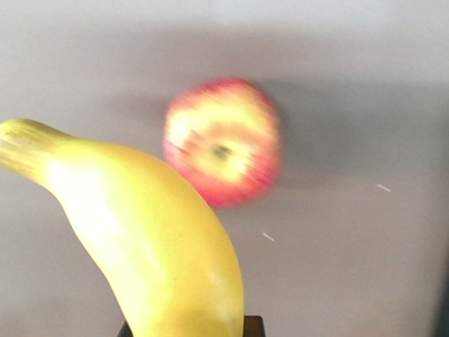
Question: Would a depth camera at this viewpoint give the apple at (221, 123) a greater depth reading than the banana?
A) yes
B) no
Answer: A)

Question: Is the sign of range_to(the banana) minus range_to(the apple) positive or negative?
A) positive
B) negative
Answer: B)

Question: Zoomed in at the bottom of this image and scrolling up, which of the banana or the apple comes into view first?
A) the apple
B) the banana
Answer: B)

